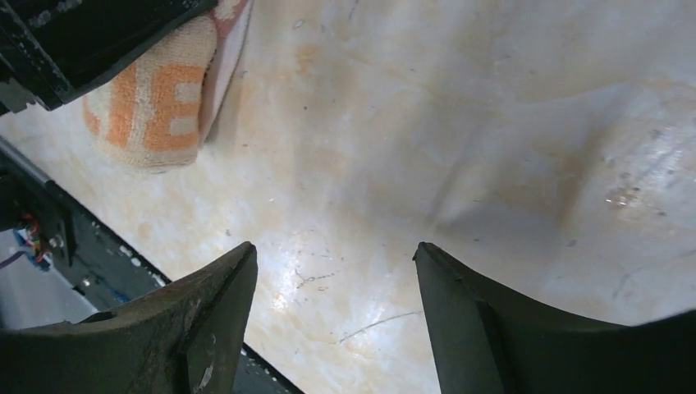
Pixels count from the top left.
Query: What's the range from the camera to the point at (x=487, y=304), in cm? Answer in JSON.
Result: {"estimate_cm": 8.3}
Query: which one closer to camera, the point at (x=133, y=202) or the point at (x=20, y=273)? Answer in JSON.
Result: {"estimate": "point at (x=133, y=202)"}
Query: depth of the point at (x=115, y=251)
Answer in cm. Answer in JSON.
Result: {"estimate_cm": 32.4}
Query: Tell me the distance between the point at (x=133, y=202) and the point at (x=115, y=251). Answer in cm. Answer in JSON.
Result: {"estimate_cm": 7.6}
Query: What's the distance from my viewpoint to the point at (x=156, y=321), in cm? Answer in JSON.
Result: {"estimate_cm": 7.0}
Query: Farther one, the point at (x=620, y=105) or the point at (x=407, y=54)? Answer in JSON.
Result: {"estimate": "point at (x=407, y=54)"}
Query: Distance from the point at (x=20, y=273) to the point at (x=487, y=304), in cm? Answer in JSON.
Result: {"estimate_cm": 64.0}
